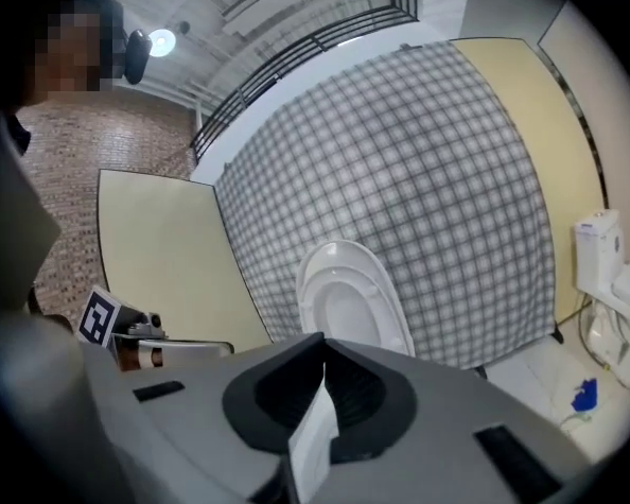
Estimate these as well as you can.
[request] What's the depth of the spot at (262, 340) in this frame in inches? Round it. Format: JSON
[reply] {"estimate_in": 46}
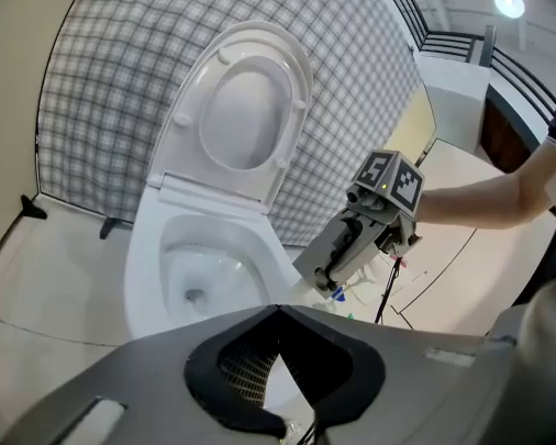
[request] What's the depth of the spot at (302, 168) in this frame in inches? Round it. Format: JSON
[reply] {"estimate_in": 35}
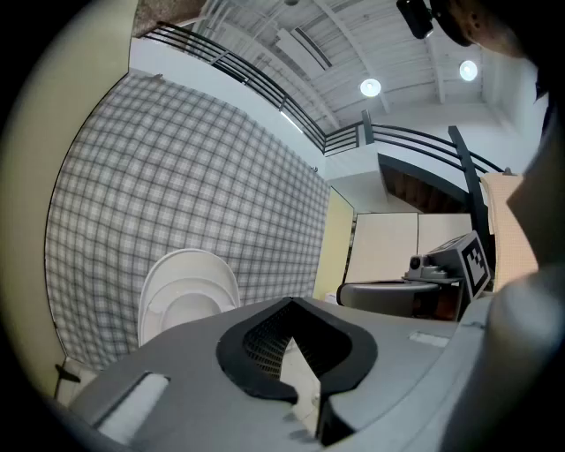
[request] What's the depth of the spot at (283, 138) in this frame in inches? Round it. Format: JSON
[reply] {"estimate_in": 70}
